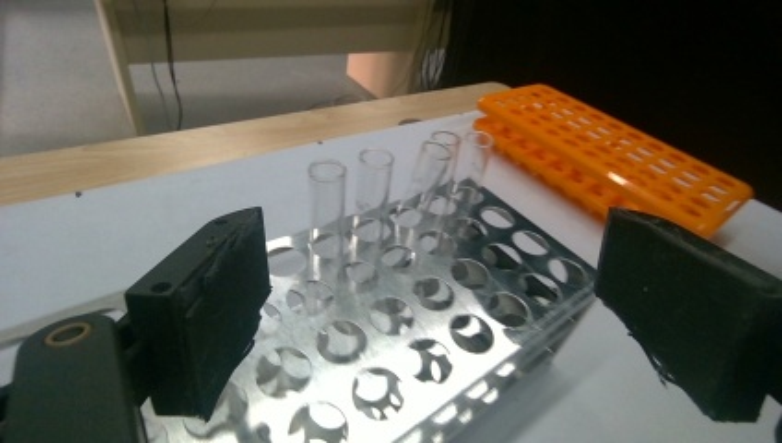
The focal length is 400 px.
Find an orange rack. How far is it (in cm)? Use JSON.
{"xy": [607, 165], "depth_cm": 35.7}
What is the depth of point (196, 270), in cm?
6.9
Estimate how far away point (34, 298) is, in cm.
22.1
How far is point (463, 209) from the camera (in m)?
0.223
